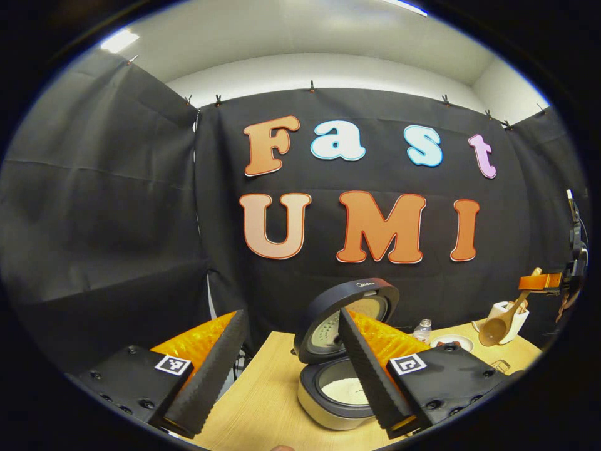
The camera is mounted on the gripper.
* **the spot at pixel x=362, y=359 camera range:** 8.4 centimetres
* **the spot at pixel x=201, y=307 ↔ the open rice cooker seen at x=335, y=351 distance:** 70.5 centimetres
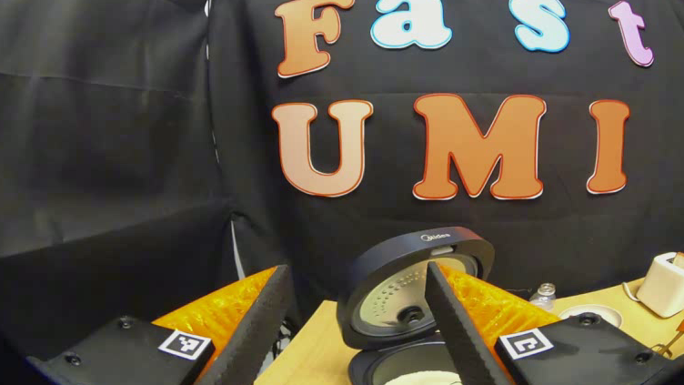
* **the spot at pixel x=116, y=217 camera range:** 53.6 centimetres
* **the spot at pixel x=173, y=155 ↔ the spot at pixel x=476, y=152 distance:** 82.6 centimetres
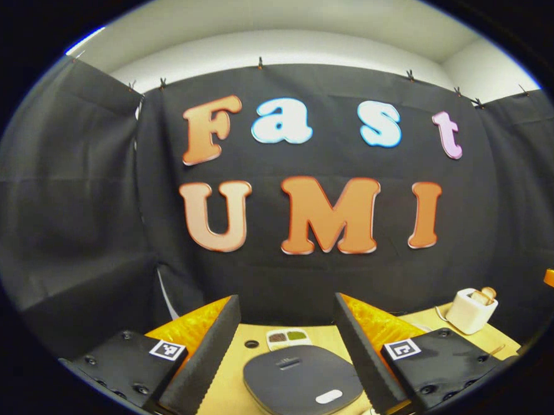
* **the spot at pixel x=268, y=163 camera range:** 69.8 centimetres
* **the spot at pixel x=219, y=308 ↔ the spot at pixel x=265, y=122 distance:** 73.1 centimetres
